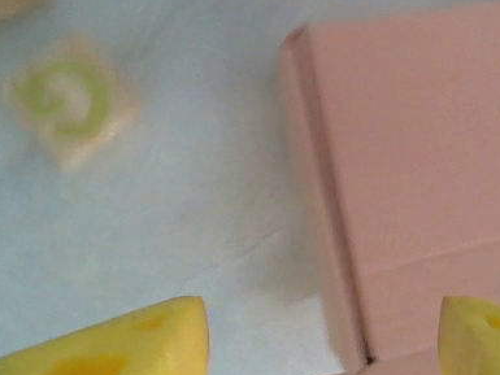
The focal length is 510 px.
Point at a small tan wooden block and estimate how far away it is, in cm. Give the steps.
Location: (72, 97)
Edges: (37, 60), (105, 141)
Apparent span = √((105 − 37)² + (141 − 60)²) = 106 px
True span ≈ 3.0 cm
Depth = focal length × true span ÷ apparent span = 510 × 3.0 ÷ 106 = 14.4 cm
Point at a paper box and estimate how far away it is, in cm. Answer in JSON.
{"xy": [483, 145], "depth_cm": 16.5}
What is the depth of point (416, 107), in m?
0.162
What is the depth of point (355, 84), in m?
0.158
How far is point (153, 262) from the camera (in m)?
0.173
